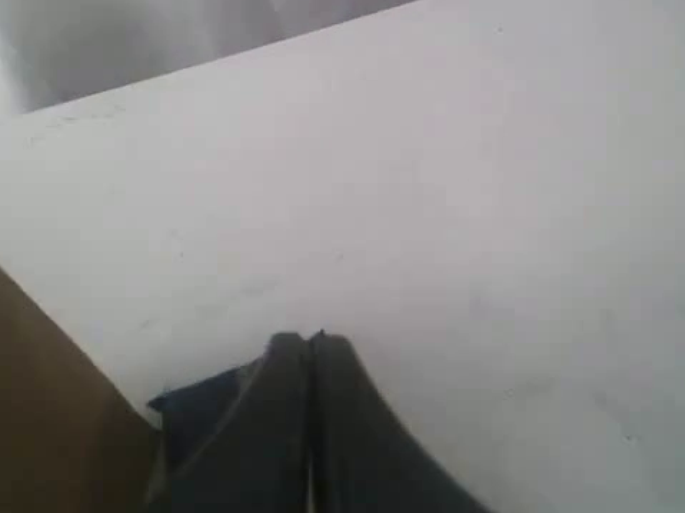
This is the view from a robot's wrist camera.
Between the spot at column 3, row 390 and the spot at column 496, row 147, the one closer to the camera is the spot at column 3, row 390.
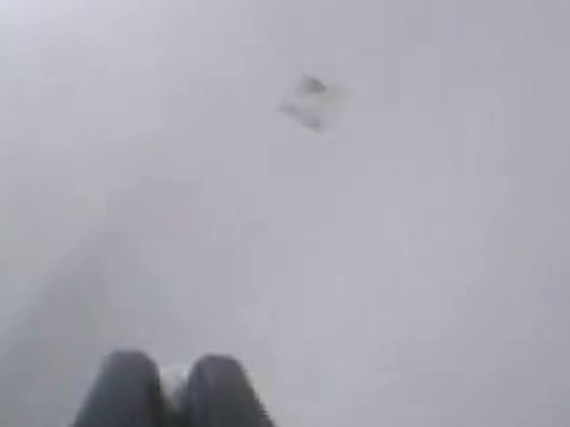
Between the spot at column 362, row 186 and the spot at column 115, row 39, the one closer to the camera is the spot at column 362, row 186.
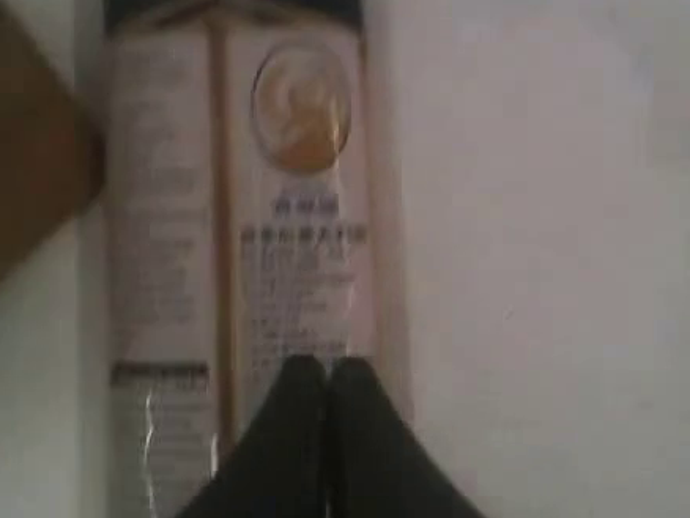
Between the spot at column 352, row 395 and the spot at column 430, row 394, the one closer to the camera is the spot at column 352, row 395.
